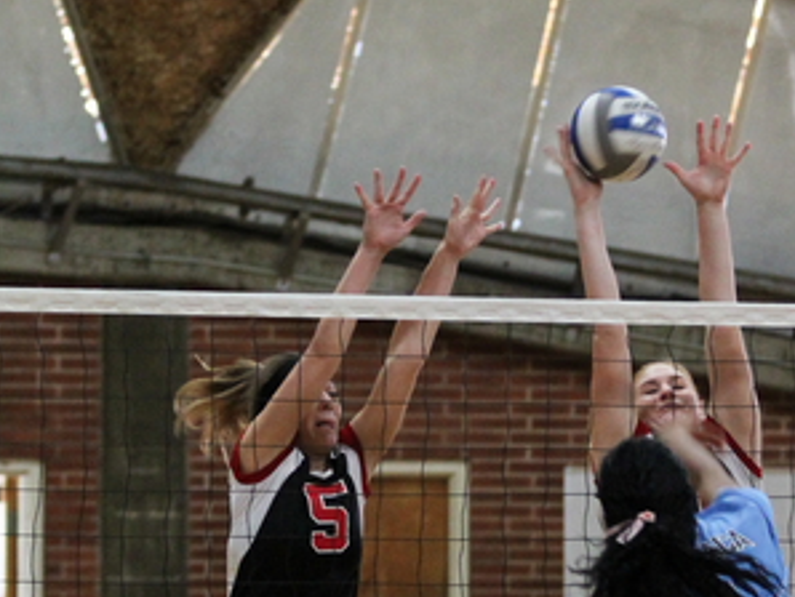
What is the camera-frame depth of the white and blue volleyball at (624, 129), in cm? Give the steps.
Edges: (569, 134), (666, 134)
Physical span across the view ≈ 25.6 cm
Apparent span = 666 - 569 = 97 px
Focal length ≈ 4270 px
Distance = focal length × physical span / apparent span = 4270 × 25.6 / 97 = 1126.9 cm
